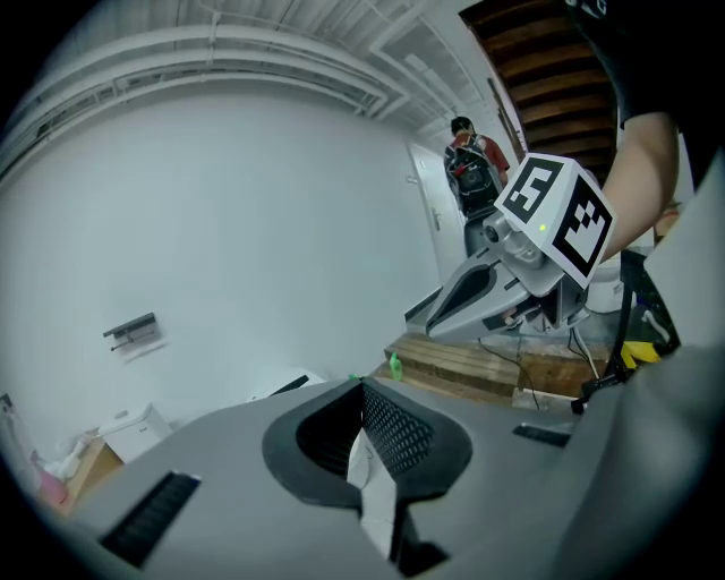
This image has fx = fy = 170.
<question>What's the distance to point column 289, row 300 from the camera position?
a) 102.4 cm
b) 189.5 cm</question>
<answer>a)</answer>
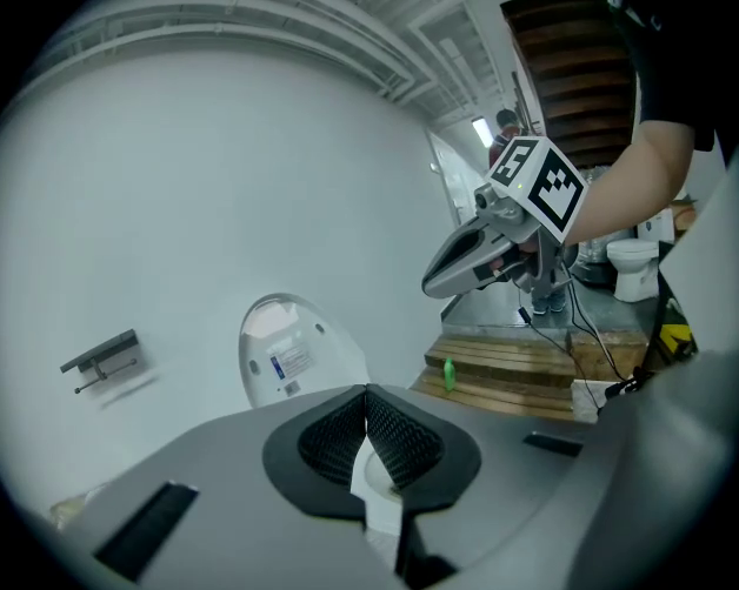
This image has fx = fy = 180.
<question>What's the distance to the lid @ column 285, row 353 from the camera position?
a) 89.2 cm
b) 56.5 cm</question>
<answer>b)</answer>
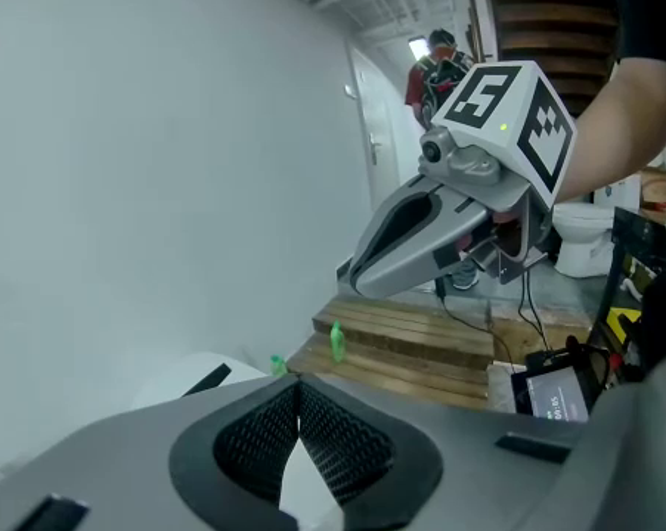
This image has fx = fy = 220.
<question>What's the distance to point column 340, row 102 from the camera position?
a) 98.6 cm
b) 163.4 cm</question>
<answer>b)</answer>
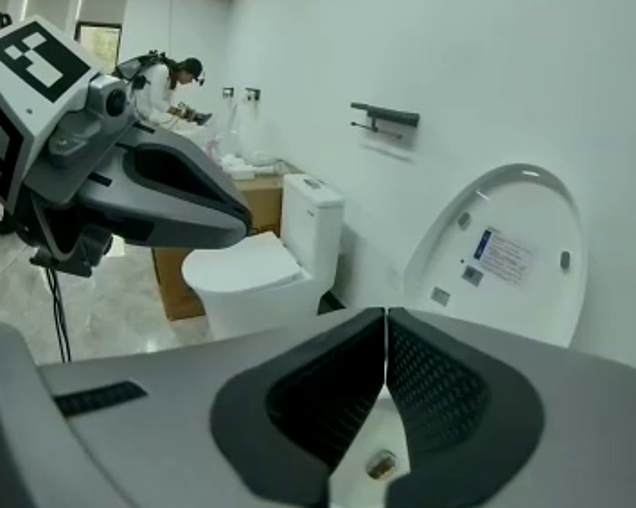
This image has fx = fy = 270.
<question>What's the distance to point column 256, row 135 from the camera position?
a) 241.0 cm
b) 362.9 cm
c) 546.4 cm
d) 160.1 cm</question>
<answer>a)</answer>
